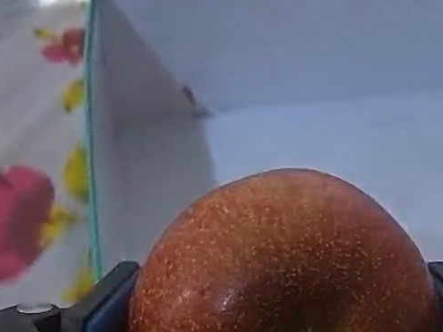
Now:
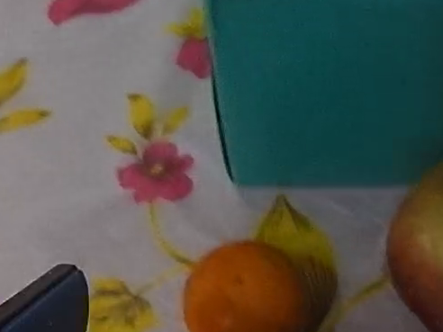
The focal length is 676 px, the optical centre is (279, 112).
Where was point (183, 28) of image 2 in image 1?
[75, 293]
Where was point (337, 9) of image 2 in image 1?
hidden
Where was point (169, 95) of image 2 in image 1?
out of view
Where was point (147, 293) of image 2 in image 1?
out of view
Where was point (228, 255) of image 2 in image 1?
out of view
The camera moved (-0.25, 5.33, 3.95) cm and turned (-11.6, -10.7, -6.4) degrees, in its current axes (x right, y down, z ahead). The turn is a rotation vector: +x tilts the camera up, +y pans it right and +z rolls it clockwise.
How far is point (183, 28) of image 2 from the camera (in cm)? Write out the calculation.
Same point in image 1: (75, 293)
Lens distortion: too large to triangulate
Depth by eye ≈ 30.7 cm
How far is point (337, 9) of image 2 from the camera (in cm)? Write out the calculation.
Same point in image 1: hidden, so can't triangulate
Depth by eye ≈ 17.5 cm
